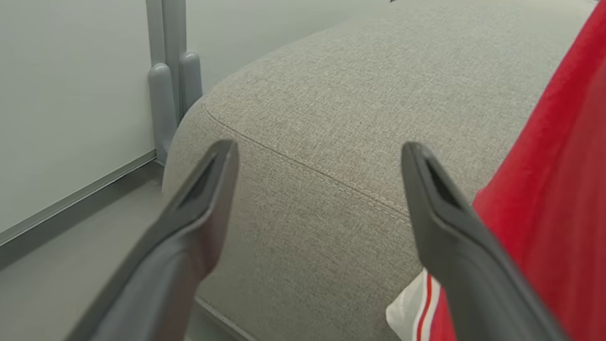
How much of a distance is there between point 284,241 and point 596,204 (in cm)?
24.3

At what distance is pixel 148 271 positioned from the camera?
72mm

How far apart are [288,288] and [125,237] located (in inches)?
15.80

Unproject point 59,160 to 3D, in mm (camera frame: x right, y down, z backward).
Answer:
(-336, -15, -566)

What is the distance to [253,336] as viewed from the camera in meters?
0.434

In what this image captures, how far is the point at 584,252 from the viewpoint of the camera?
0.135 m

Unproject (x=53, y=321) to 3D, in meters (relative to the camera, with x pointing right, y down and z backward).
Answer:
(-0.320, 0.193, -0.540)

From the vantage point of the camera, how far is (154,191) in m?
0.744

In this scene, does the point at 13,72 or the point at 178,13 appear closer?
the point at 13,72

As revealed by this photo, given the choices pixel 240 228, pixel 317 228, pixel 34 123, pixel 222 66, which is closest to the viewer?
pixel 317 228

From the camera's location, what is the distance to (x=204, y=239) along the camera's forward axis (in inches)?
3.26

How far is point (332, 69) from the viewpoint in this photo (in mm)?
417

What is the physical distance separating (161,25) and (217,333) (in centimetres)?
45.2

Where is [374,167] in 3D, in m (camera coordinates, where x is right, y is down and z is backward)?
(0.057, -0.003, -0.324)

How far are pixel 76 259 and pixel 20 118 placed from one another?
228 mm

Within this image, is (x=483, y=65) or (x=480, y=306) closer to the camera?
(x=480, y=306)

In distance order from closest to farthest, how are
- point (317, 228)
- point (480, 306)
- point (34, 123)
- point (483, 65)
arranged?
point (480, 306), point (317, 228), point (483, 65), point (34, 123)

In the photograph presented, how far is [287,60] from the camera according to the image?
0.439 metres

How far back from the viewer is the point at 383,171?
321 mm

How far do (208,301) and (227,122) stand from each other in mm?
203

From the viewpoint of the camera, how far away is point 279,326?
1.285ft

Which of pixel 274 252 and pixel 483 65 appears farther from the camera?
pixel 483 65

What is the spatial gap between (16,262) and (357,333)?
0.526 metres
